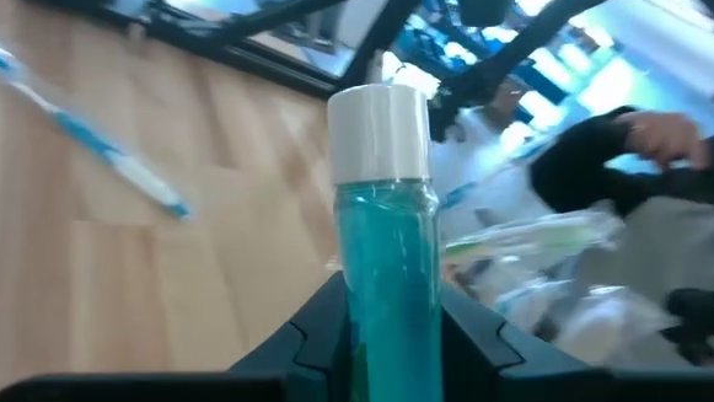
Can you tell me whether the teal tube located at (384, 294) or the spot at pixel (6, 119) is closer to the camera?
teal tube located at (384, 294)
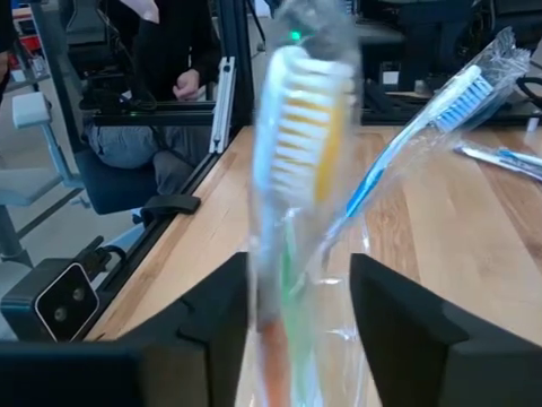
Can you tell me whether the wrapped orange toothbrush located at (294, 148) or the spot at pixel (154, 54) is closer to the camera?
wrapped orange toothbrush located at (294, 148)
